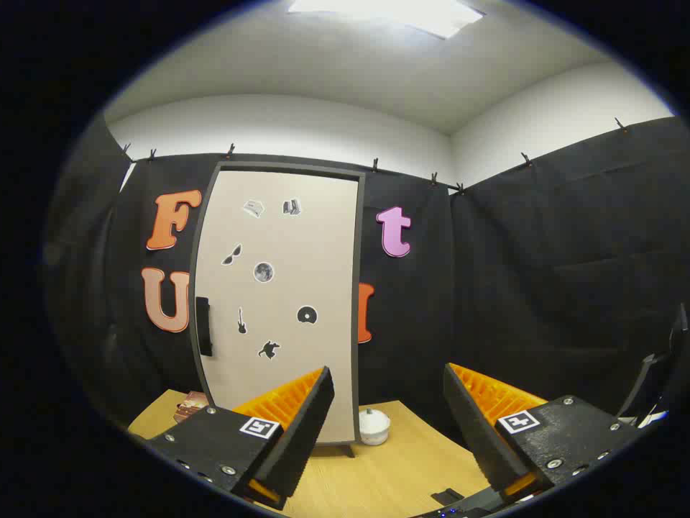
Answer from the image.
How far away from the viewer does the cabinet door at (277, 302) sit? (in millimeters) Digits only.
501
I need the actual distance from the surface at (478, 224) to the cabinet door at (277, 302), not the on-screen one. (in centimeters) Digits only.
98.2
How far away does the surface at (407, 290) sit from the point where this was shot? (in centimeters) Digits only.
123.5
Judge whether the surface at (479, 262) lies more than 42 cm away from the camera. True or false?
true
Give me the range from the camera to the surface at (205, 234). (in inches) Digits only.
18.8
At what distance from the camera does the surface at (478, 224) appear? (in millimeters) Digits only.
980
